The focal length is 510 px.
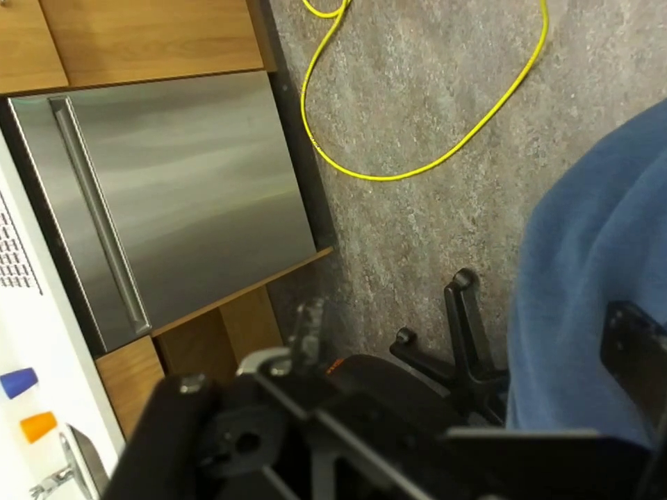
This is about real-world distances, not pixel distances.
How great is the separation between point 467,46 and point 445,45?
5.9 cm

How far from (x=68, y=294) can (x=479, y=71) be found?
1.044 metres

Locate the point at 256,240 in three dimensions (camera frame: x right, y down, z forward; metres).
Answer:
(-0.217, -0.027, 1.471)

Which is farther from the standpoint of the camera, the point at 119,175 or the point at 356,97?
the point at 356,97

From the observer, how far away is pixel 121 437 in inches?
48.71

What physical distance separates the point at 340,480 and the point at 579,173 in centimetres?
17.5

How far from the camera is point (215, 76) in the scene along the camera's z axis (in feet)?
4.575

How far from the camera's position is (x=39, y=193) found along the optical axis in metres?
1.146

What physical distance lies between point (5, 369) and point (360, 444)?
1.799 metres

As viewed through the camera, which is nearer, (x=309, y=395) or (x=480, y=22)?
(x=309, y=395)

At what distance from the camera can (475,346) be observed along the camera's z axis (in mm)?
1292

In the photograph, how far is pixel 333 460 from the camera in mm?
94

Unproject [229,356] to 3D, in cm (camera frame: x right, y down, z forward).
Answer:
(-36.6, 37.8, 183.3)

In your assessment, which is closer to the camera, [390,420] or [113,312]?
[390,420]

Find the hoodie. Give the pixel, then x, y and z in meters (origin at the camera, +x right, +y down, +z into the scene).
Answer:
(654, 207), at (0.115, -0.015, 0.177)

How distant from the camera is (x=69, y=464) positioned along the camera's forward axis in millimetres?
1607

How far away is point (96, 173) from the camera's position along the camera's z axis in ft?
3.943

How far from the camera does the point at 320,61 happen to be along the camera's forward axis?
1436 mm
